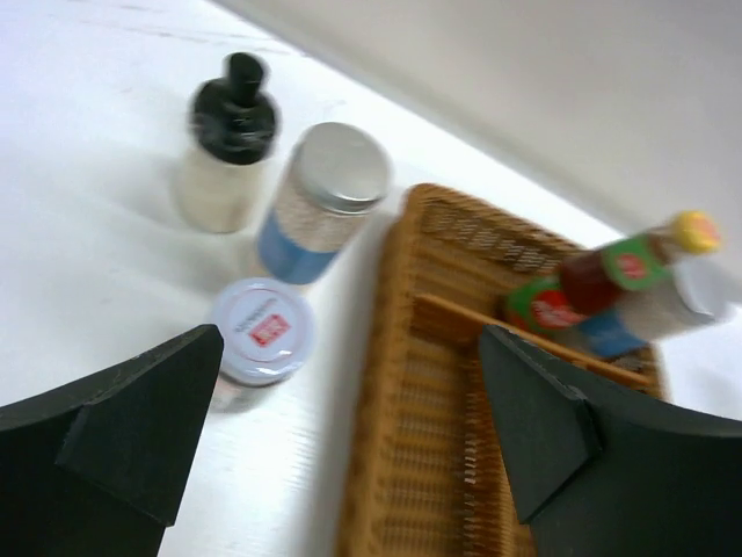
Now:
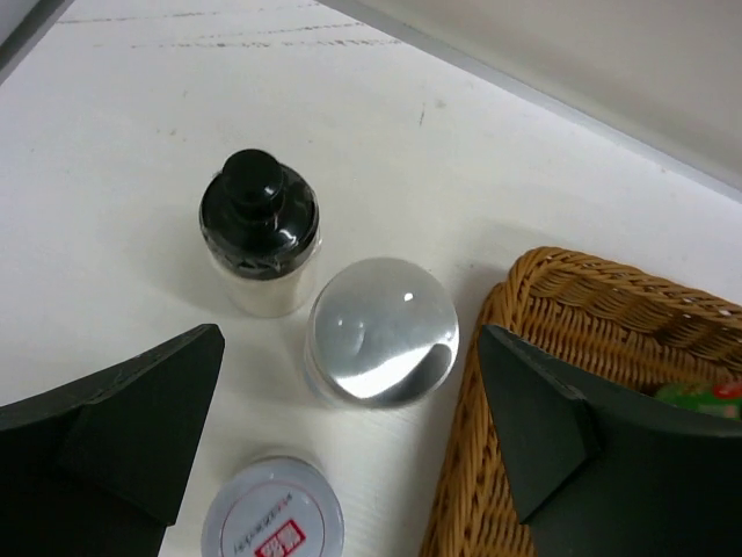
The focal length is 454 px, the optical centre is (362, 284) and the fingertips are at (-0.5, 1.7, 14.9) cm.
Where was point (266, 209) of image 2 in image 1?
[250, 97]
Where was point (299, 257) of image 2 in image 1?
[266, 146]
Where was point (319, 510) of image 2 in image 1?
[295, 310]
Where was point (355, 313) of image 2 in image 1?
[328, 148]
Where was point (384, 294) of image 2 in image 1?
[346, 141]
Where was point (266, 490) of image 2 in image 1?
[254, 294]
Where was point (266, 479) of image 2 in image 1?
[254, 288]
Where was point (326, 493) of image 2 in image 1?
[299, 300]
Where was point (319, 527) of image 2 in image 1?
[296, 321]
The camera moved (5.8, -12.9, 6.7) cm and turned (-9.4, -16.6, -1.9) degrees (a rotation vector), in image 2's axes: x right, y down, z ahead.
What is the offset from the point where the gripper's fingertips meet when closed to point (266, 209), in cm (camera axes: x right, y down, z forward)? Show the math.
In image 1: (250, 97)
Lens distortion: small
Without the rotation = (250, 97) rotated by (9.4, 16.6, 1.9) degrees = (388, 8)
Parallax in y = 8 - 209 = -201 px
Pixels from centre = 8 - 284 = -276 px
Depth = (focal length * move down - pixels from centre * move ahead) / parallax = (454 * (-12.9) - (-276) * 6.7) / (-201) = (-5856.6 - (-1849.2)) / (-201) = -4007.4 / (-201) = 19.9 cm
Right of the camera = (x - centre x) * depth / focal length = (266 - 362) * 19.9 / 454 = -4.2 cm
Down from the camera = (y - centre y) * depth / focal length = (209 - 284) * 19.9 / 454 = -3.3 cm
From the fingertips = (right, down, depth) - fingertips = (-4.2, -3.3, 19.9) - (-0.5, 1.7, 14.9) = (-3.7, -5.0, 5.0) cm
Would the fingertips close on that exact spot? no
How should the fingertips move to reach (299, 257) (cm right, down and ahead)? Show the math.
In image 1: (266, 146)
Lens distortion: small
Without the rotation = (266, 146) rotated by (9.4, 16.6, 1.9) degrees = (404, 61)
Parallax in y = 61 - 257 = -196 px
Pixels from centre = 61 - 284 = -223 px
Depth = (focal length * move down - pixels from centre * move ahead) / parallax = (454 * (-12.9) - (-223) * 6.7) / (-196) = (-5856.6 - (-1494.1)) / (-196) = -4362.5 / (-196) = 22.3 cm
Right of the camera = (x - centre x) * depth / focal length = (299 - 362) * 22.3 / 454 = -3.1 cm
Down from the camera = (y - centre y) * depth / focal length = (257 - 284) * 22.3 / 454 = -1.3 cm
From the fingertips = (right, down, depth) - fingertips = (-3.1, -1.3, 22.3) - (-0.5, 1.7, 14.9) = (-2.6, -3.0, 7.4) cm
Would the fingertips close on that exact spot? no
